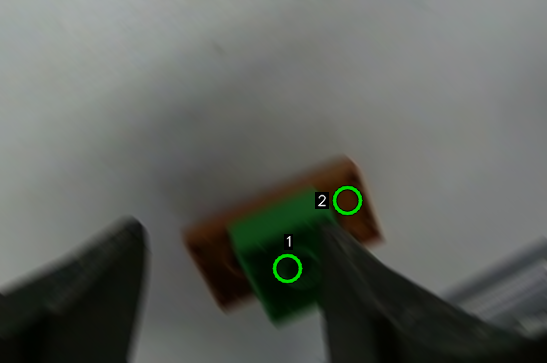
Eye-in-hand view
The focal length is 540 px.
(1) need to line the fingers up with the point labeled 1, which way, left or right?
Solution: Right
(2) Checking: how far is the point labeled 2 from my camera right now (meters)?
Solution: 0.189m
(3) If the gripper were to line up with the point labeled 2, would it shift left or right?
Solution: Right
